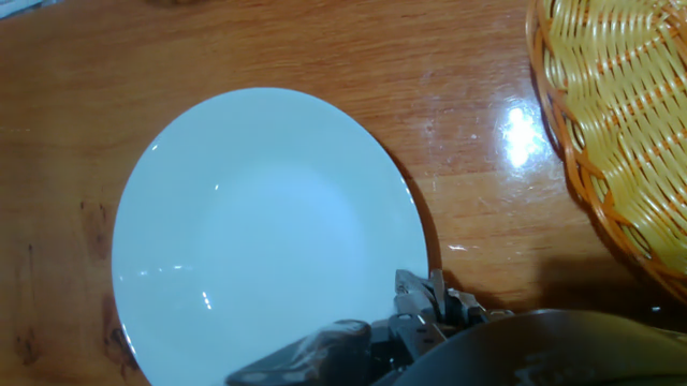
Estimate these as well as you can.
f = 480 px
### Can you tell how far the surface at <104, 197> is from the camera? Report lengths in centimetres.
36.3 cm.

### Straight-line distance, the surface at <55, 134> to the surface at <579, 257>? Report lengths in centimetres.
38.0 cm.

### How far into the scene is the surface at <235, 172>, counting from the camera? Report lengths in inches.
12.2 in.

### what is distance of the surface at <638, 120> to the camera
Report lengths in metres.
0.228 m.

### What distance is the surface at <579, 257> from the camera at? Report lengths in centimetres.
24.8 cm.

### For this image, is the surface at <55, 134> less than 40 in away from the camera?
Yep.

